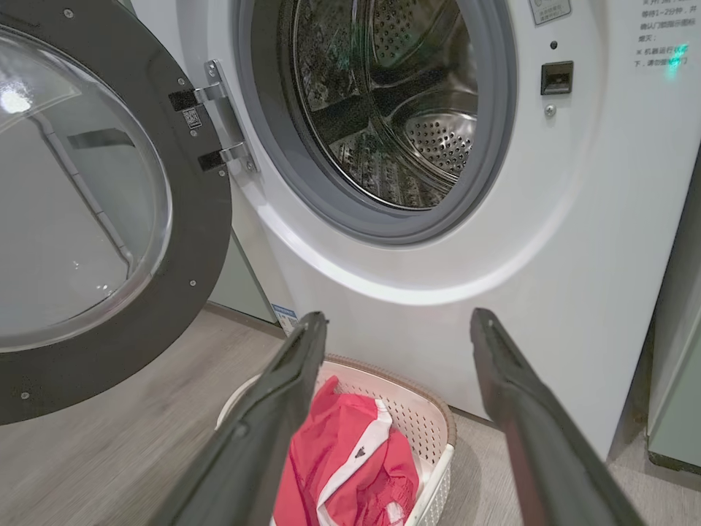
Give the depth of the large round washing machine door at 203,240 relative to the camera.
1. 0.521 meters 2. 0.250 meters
1
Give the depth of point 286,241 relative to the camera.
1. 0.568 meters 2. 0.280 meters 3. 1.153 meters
1
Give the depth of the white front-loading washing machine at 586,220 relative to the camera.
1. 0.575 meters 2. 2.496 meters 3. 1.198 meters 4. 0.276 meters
4
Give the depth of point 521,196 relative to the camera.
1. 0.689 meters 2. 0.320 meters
2
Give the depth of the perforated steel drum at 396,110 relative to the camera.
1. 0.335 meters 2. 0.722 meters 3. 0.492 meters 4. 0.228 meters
2
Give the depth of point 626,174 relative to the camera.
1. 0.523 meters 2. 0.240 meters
2
